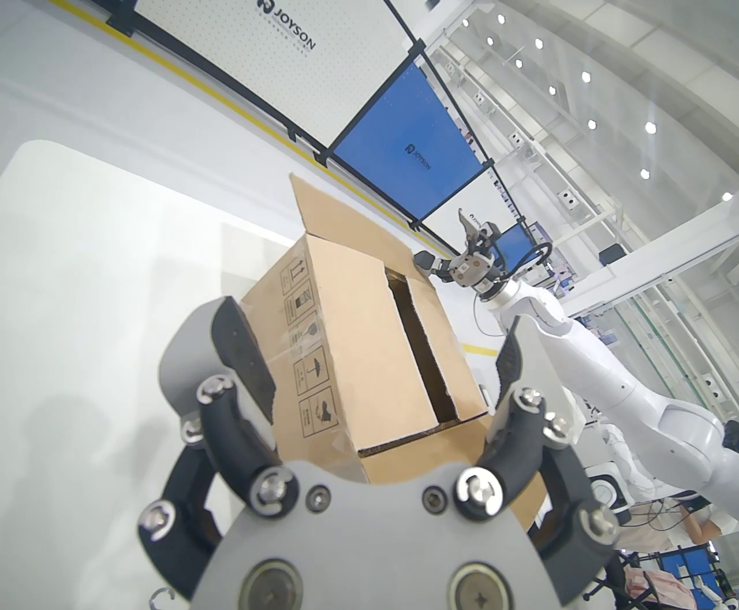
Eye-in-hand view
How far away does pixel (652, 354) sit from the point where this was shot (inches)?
Around 206.5 in
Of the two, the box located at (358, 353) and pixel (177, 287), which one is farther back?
Pixel (177, 287)
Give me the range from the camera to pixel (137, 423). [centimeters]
Around 24.3 cm
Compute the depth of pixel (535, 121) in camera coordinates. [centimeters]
Around 559.6 cm
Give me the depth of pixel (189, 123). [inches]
Around 56.2 in
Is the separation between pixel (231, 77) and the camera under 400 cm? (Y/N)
Y
